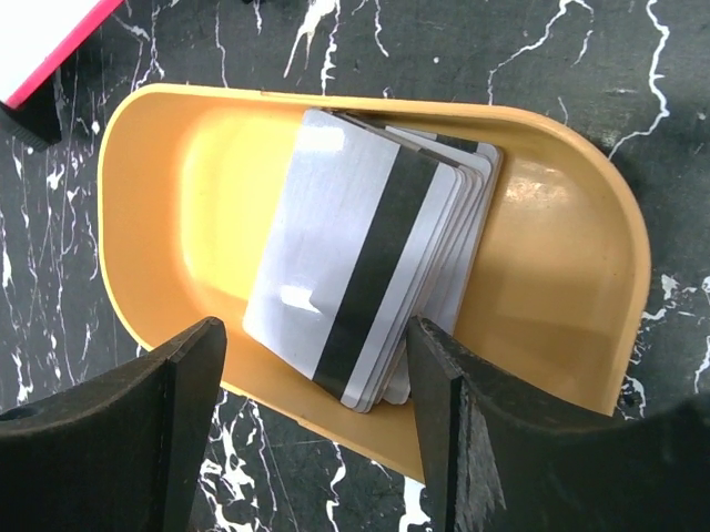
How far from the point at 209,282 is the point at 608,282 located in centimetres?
15.6

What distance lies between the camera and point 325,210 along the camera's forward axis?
15.3 centimetres

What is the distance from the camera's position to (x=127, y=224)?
0.639 feet

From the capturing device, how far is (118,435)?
0.240ft

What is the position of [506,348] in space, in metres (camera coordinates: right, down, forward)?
(0.049, 0.027, 0.158)

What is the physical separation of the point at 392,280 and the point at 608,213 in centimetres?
6.3

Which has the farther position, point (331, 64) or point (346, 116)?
point (331, 64)

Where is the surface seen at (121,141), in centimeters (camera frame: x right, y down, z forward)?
(-9.0, -4.8, 18.1)

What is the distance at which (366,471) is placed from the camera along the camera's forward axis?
7.86 inches

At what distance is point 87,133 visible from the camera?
0.257 m

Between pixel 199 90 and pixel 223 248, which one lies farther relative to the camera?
pixel 223 248

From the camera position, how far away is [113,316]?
0.273m

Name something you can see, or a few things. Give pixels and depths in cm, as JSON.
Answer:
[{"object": "credit cards", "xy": [365, 265], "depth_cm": 14.9}, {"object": "orange oval tray", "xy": [566, 277], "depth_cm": 14.5}]

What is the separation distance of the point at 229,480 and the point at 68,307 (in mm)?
153

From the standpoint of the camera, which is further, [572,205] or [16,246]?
[16,246]

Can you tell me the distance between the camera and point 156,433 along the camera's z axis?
89 millimetres

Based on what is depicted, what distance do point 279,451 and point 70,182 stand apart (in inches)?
7.66

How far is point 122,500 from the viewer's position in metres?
0.075
